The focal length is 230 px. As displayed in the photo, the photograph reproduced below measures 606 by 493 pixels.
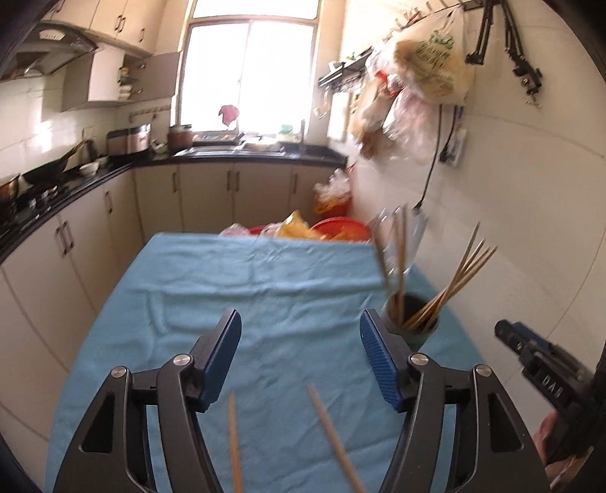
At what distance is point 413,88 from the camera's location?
47.5 cm

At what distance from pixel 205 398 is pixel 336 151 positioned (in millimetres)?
1734

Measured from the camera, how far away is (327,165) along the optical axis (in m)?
1.40

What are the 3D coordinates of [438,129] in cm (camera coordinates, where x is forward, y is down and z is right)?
(55.7, -37.9, 42.2)

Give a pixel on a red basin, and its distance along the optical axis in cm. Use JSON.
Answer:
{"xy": [341, 228], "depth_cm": 101.9}

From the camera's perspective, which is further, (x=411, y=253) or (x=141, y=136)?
(x=141, y=136)

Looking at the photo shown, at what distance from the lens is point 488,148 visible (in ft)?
1.31

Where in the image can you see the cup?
(411,326)

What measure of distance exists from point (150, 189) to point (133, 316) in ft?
4.37

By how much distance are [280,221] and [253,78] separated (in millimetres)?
1275

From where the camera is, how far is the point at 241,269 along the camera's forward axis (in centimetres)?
47.6

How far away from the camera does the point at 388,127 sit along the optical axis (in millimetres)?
637

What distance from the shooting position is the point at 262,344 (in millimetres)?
323

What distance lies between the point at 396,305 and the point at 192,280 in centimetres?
36.7

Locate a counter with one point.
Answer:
(79, 187)

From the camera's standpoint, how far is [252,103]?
1.64 m

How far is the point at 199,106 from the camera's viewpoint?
1.57 metres

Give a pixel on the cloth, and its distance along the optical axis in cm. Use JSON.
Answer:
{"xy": [265, 288], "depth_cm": 43.3}

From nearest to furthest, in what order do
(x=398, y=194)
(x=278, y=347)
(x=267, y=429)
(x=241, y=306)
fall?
(x=267, y=429), (x=278, y=347), (x=241, y=306), (x=398, y=194)

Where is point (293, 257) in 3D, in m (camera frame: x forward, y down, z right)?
(0.536, 0.011, -0.019)

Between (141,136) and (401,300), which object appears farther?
(141,136)
